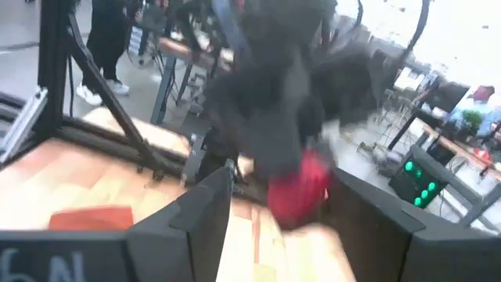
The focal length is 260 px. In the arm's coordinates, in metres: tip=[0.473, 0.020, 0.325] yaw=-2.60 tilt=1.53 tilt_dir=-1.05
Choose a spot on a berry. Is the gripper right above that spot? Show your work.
Berry: at (301, 188)
Going straight down, the gripper lands at: (275, 182)
Offset right in the image: about 0.008 m
Offset up in the image: about -0.006 m
Image right, in the arm's axes = (cos(yaw), sin(yaw)) = (cos(-2.60), sin(-2.60)) = (-0.857, -0.516)
Image up, in the arm's axes = (-sin(yaw), cos(yaw)) = (0.516, -0.857)
Move = offset right * image right + offset up * image up = 0.008 * (-0.857, -0.516) + (-0.006) * (0.516, -0.857) = (-0.010, 0.001) m
Target = tip + move = (0.473, 0.020) + (-0.010, 0.001) = (0.463, 0.021) m
Distance to move = sqrt((-0.010)^2 + 0.001^2) = 0.010 m
Lined up (within 0.02 m)? 0.010 < 0.02, so yes
